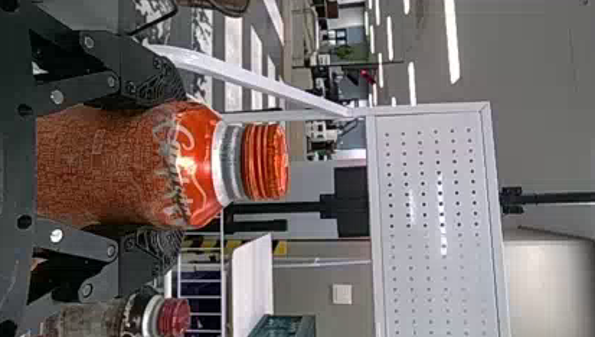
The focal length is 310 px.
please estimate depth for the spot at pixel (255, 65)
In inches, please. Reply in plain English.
Along the camera's viewing axis, the spot at pixel (255, 65) is 168.9 in out.
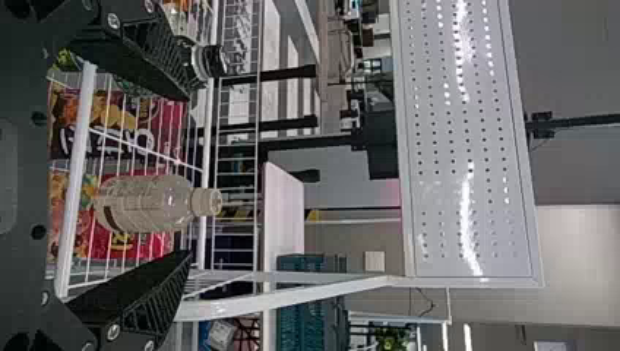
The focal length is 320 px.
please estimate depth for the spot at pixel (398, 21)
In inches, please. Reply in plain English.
Along the camera's viewing axis, the spot at pixel (398, 21) is 20.5 in out.
